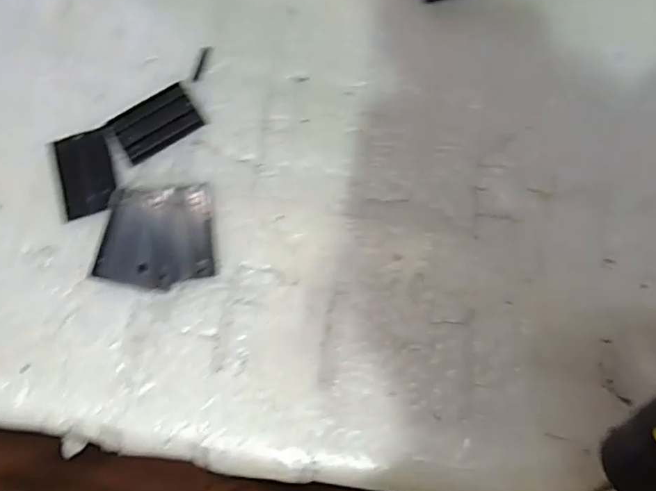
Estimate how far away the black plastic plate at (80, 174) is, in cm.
34.2
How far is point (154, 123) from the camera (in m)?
0.353
